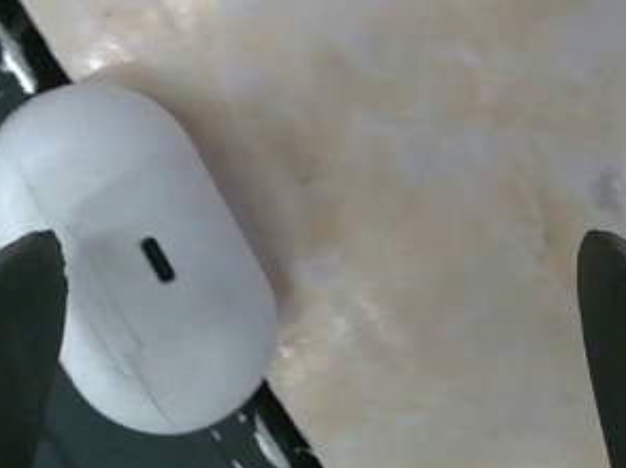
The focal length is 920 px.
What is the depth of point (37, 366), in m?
0.132
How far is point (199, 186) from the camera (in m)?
0.164
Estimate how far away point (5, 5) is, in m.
0.176
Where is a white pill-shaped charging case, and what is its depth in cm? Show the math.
Pixel: (96, 177)
Endpoints: (36, 99), (223, 419)
Size in the image = √((223 − 36)² + (419 − 99)²) = 371 px
Real size ≈ 6.6 cm
Distance = focal length × real size / size in the image = 920 × 6.6 / 371 = 16.4 cm
